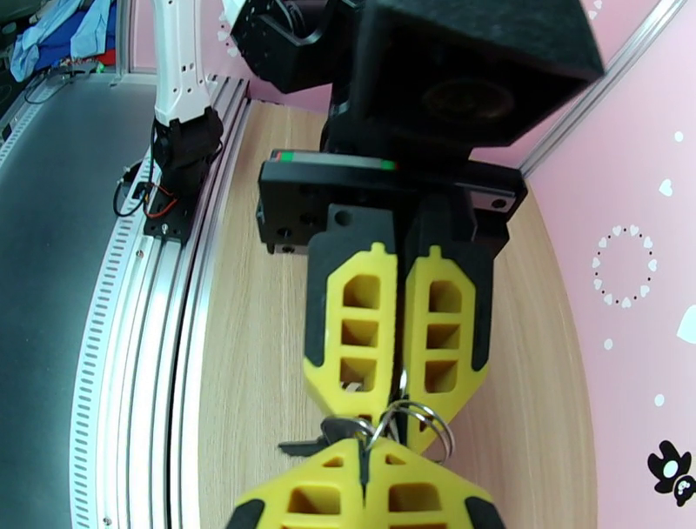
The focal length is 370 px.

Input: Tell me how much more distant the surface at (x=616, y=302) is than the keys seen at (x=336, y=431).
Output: 49.7 cm
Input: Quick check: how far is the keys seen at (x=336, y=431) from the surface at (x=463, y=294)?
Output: 5.5 cm
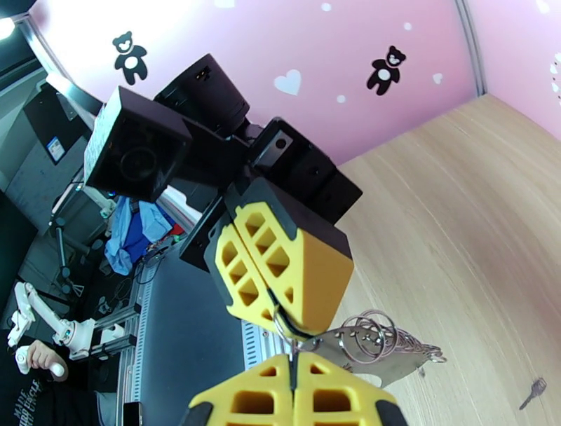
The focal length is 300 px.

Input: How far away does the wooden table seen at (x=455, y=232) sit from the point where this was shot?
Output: 47.7 cm
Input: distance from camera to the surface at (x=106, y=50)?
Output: 53.1 cm
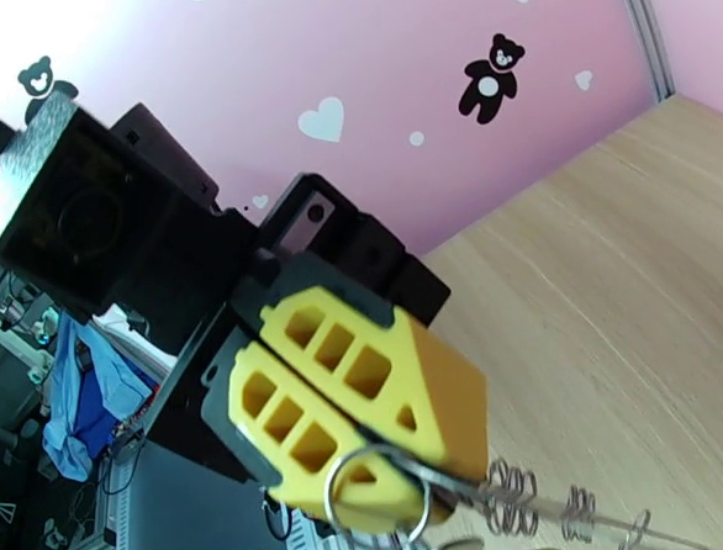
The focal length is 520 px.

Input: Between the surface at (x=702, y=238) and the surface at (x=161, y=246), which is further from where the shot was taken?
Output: the surface at (x=702, y=238)
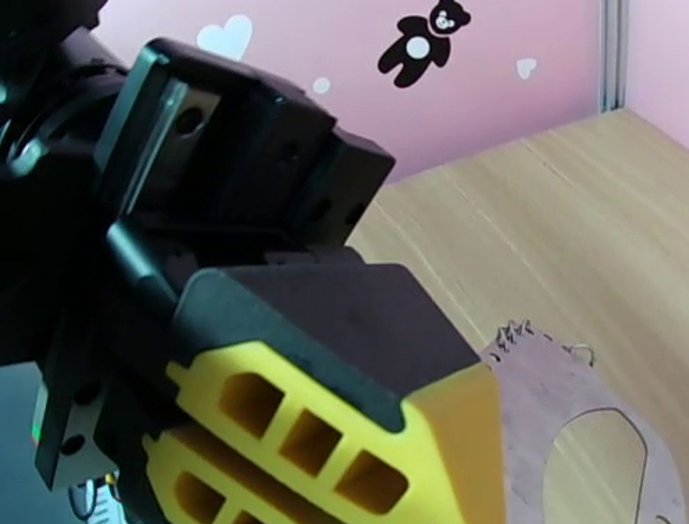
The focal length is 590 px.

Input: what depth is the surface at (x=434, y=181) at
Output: 76.9 cm
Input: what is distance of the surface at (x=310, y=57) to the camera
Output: 73.4 cm
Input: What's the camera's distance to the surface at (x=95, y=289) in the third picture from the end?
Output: 226.6 cm
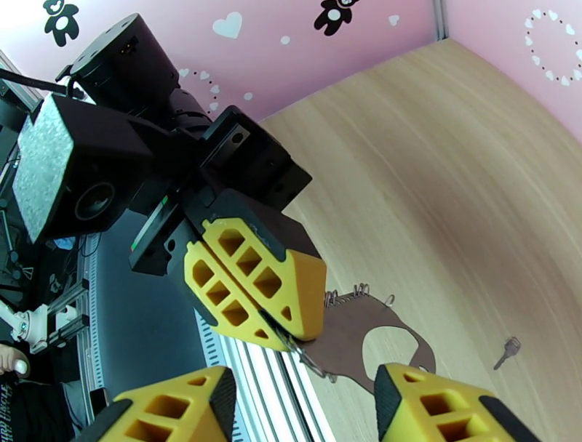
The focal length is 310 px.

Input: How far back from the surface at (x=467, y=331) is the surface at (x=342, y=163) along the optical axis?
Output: 20.9 cm
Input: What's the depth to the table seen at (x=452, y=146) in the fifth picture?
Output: 50.7 cm
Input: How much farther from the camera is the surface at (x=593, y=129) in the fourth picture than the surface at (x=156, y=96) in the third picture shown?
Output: 14.0 cm
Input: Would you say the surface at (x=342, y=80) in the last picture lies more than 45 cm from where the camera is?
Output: yes
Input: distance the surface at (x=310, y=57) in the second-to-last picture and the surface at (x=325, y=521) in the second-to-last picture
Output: 71.5 cm
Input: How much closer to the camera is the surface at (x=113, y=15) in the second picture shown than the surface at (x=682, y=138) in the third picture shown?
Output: 18.5 cm
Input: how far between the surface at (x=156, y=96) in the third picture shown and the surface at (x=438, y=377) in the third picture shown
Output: 69.0 cm
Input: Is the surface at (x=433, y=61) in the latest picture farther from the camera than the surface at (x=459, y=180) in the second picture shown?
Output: yes
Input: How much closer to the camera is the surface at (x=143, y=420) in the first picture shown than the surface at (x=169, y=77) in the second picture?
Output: 28.8 cm
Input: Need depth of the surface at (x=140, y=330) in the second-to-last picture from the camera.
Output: 9.1 cm
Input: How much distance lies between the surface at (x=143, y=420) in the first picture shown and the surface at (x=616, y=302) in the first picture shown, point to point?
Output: 81.8 cm
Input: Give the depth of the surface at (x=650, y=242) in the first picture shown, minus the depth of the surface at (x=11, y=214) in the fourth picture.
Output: 43.7 cm
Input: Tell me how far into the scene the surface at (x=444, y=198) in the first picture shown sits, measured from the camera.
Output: 11.3 cm
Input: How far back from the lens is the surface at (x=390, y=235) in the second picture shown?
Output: 54.8 cm
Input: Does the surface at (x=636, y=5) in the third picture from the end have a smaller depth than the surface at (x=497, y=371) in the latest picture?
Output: no
